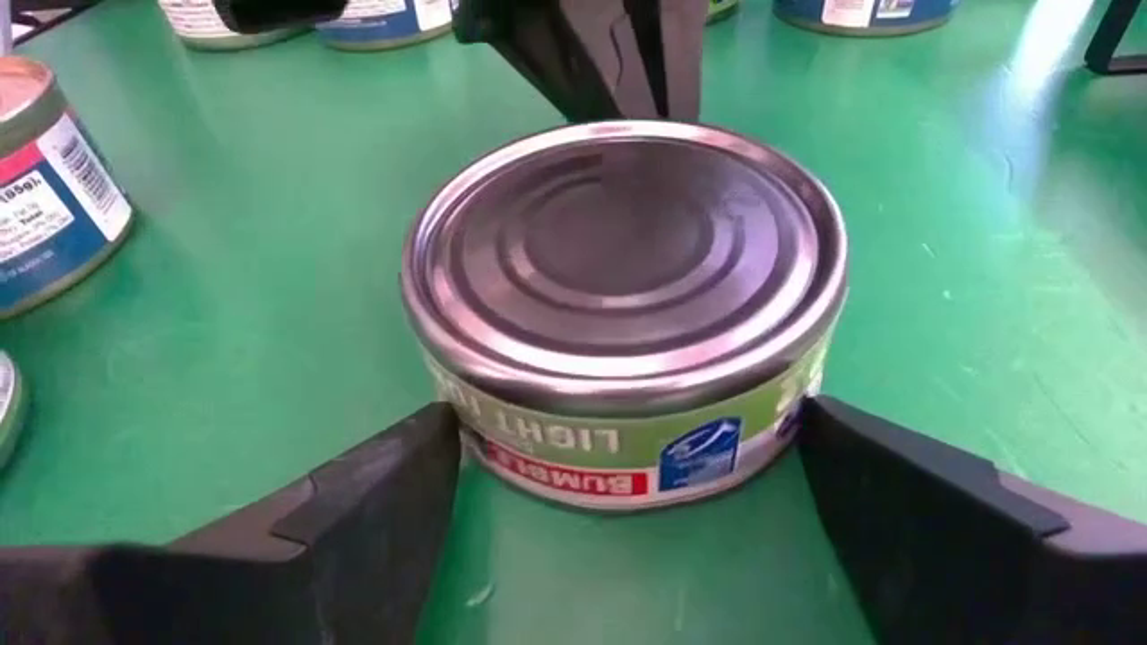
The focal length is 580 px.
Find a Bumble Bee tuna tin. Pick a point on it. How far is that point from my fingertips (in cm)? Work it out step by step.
Where the fingertips would meet: at (638, 424), depth ≈ 10.9 cm
Bumble Bee tuna tin: at (628, 305), depth ≈ 9.4 cm
Ahead = object depth − fingertip depth = 9.4 − 10.9 = -1.5 cm
Right of the fingertips ≈ -0.3 cm
Down from the fingertips ≈ -2.2 cm
Total distance = √(ahead² + right² + down²) = √((-1.5)² + (-0.3)² + (-2.2)²) = 2.7 cm
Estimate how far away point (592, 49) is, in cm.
13.7
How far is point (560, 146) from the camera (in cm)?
12.3
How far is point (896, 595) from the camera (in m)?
0.08
